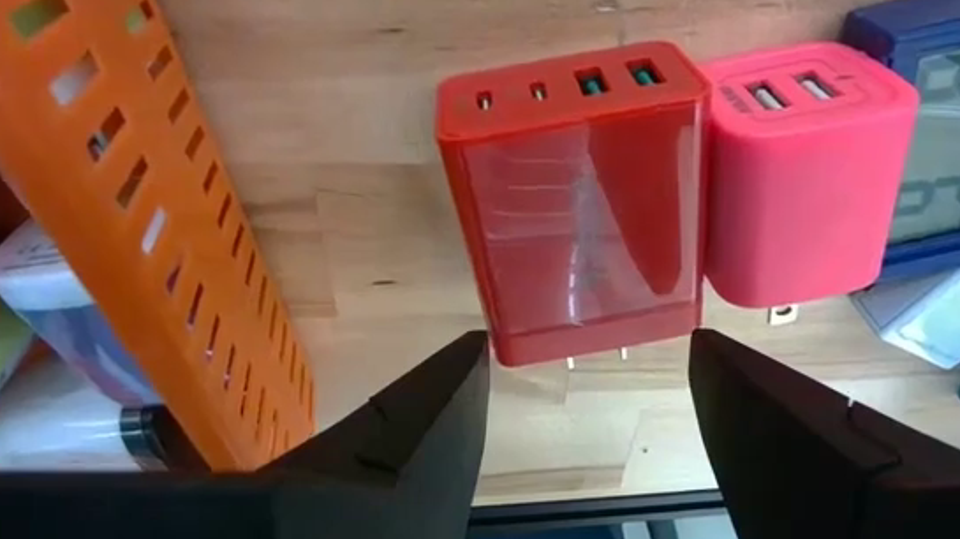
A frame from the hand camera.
1. After rotating the image a quarter turn to the left, would the pink charger near [802, 175] sit below or above the red charger near [573, 192]?
Above
2. Which direction would be a mistaken instruction for sliding from the pink charger near [802, 175] over to the red charger near [573, 192] in this image, left or right?
Right
